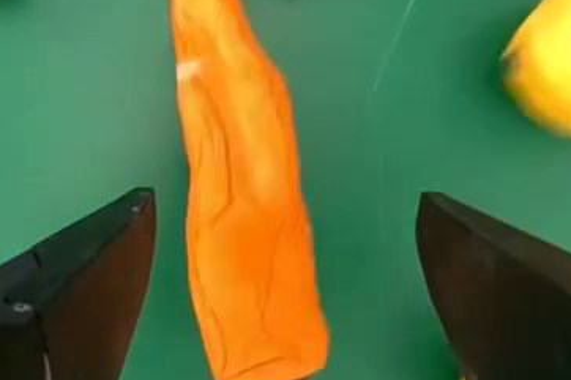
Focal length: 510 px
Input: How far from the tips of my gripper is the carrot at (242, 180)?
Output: 1.5cm in a straight line.
